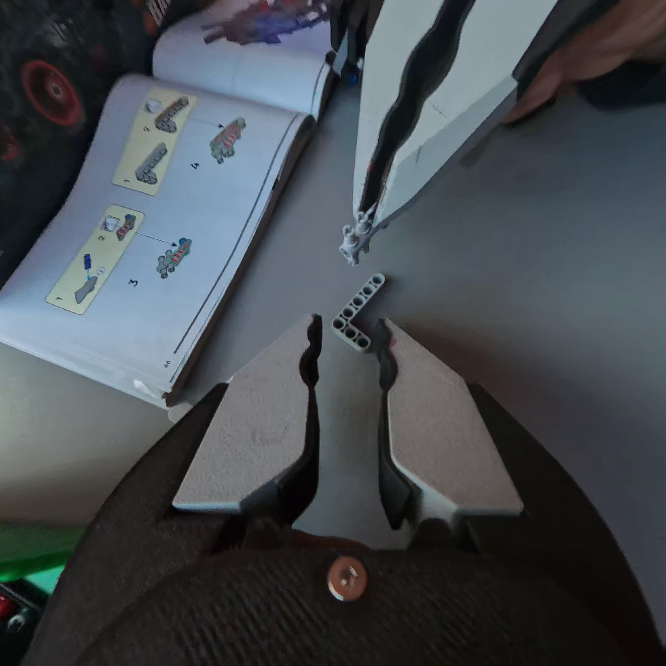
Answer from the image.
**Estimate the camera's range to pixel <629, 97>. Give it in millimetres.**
In camera coordinates, pixel <629, 97> has a depth of 202 millimetres.

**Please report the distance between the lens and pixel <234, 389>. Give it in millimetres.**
The range from the camera to pixel <234, 389> is 93 millimetres.

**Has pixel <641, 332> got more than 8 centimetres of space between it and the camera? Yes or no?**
yes

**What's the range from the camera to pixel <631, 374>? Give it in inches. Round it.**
Measured from the camera, pixel <631, 374> is 6 inches away.

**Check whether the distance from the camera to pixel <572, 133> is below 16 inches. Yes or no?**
yes

